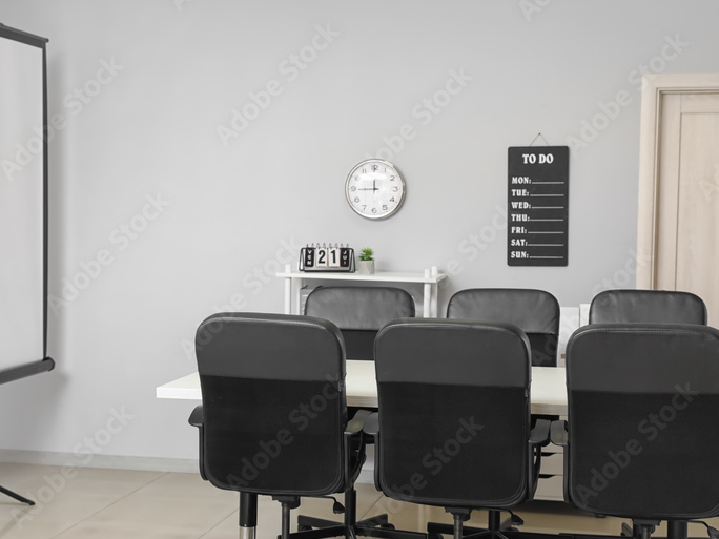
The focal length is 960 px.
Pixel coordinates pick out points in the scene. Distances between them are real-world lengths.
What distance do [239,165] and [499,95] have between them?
4.71 ft

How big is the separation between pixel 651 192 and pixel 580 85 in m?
0.65

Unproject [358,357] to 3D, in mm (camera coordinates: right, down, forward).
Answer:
(-3, 415, 4476)

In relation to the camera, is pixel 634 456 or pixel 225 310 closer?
pixel 634 456

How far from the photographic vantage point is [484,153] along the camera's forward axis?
4967 millimetres

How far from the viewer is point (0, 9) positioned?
5.37 meters

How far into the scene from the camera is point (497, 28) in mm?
4927

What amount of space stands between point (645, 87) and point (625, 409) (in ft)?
8.14

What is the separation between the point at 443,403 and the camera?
288 cm

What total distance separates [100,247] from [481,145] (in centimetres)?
218

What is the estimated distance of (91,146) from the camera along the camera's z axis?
5.32 metres

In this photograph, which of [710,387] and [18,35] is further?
[18,35]

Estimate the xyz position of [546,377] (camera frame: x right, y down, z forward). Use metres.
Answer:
(0.72, 0.42, 3.72)

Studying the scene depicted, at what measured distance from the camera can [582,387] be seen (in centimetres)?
276

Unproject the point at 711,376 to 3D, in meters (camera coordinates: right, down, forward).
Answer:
(0.98, 0.30, 2.67)

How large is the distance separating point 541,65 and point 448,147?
0.62 m

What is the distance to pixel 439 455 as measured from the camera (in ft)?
9.61

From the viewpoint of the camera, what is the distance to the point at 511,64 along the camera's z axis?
16.2 feet

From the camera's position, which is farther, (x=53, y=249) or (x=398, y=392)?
(x=53, y=249)

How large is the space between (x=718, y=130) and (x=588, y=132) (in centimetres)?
62

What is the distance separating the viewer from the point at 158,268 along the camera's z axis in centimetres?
529
